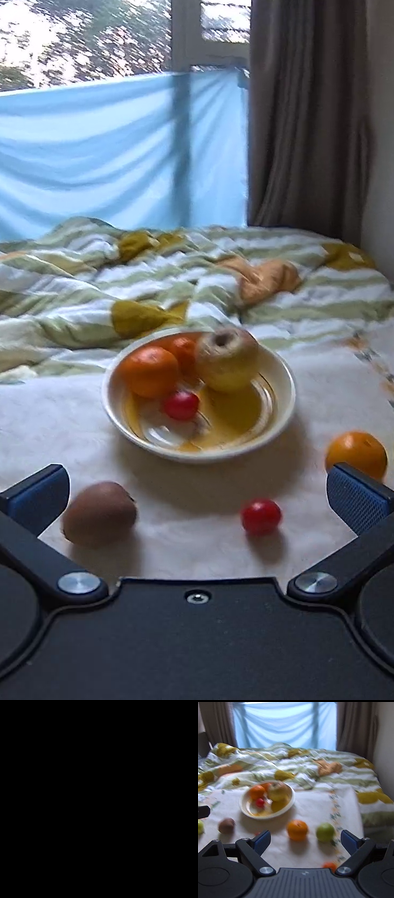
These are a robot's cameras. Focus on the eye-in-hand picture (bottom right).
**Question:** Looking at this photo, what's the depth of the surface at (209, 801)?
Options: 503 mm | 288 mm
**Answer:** 503 mm

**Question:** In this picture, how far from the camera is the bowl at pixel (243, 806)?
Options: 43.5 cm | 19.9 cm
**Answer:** 43.5 cm

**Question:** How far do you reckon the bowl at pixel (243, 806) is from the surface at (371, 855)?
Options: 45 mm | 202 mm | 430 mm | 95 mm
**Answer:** 430 mm

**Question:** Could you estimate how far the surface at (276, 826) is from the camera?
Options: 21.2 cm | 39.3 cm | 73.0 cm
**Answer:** 39.3 cm

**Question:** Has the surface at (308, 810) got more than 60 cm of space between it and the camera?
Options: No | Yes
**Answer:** No

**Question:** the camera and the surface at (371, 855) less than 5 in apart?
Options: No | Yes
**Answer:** Yes

